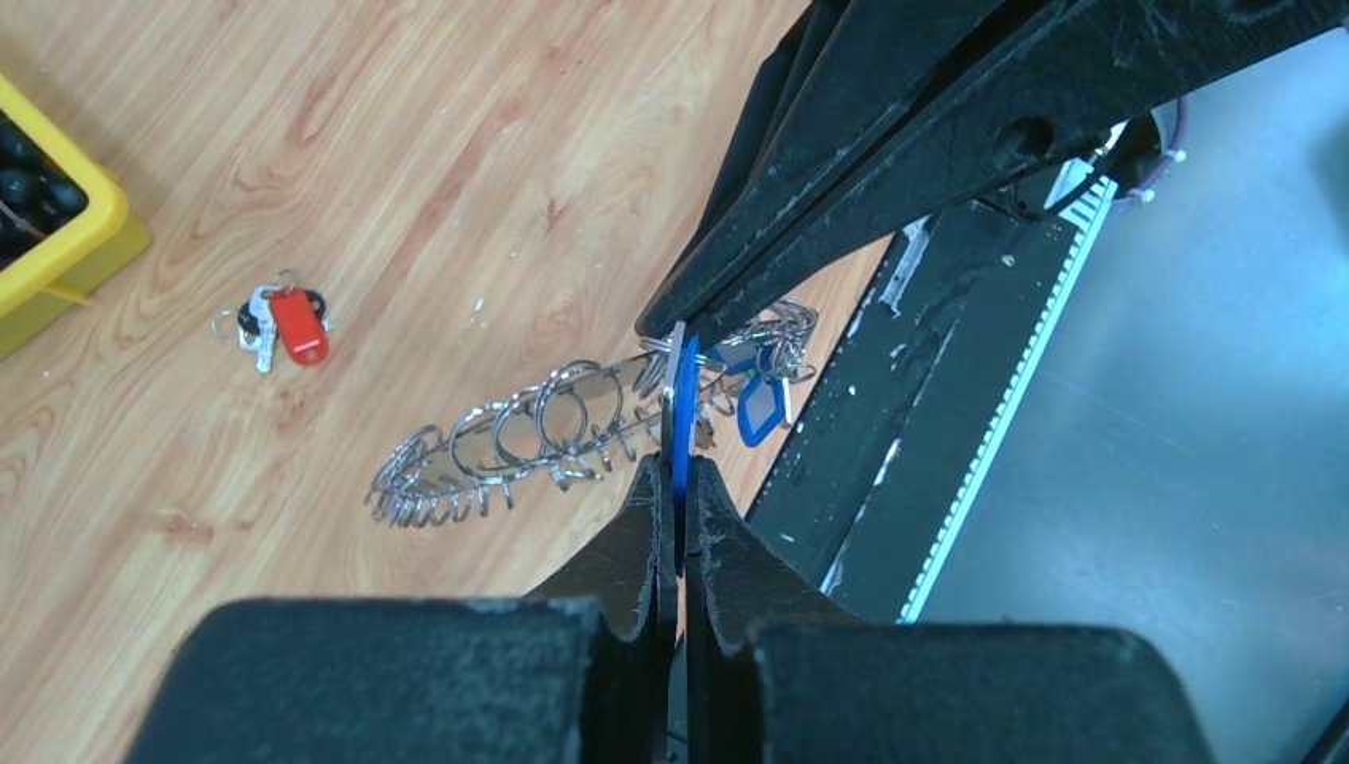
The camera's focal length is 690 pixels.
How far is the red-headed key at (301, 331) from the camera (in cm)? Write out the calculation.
Physical size: about 4.5 cm
Endpoints: (288, 291), (312, 363)
Size in the image = sqrt((312 - 288)^2 + (363 - 291)^2) = 76 px
Distance from the camera = focal length * physical size / size in the image = 690 * 4.5 / 76 = 40.9 cm
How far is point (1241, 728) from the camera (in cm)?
47.3
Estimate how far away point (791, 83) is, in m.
0.143
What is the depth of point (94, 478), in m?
0.387
